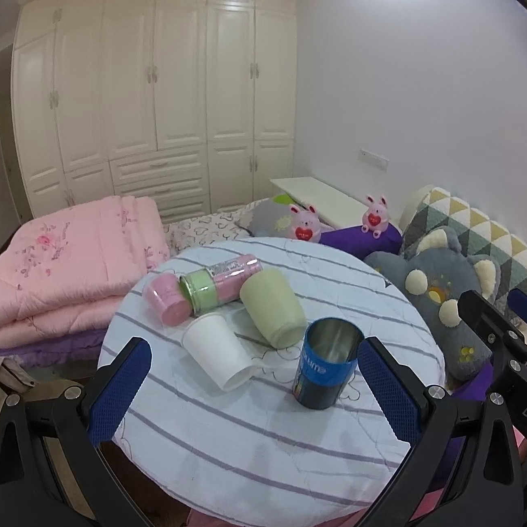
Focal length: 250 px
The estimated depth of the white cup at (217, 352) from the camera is 28.7 cm.
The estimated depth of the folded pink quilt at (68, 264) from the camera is 77.4 cm.
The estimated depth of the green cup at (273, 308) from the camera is 34.3 cm.
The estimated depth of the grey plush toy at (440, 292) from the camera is 67.3 cm.
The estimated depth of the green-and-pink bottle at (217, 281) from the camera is 38.9 cm.
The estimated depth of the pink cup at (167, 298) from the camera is 36.3 cm.
